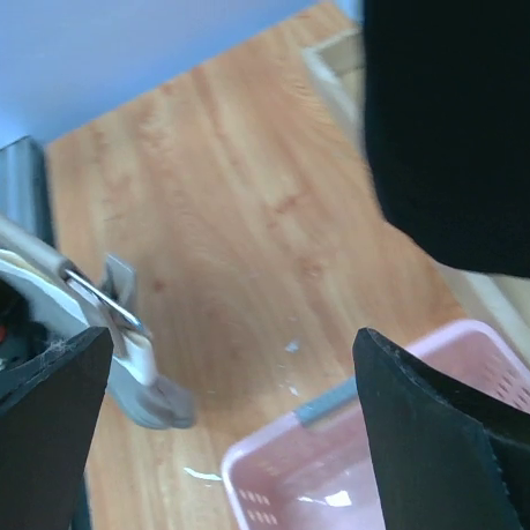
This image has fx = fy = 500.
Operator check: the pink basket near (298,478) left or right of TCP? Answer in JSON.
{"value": "right"}
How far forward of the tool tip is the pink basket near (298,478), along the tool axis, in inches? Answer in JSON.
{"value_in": 2.0}
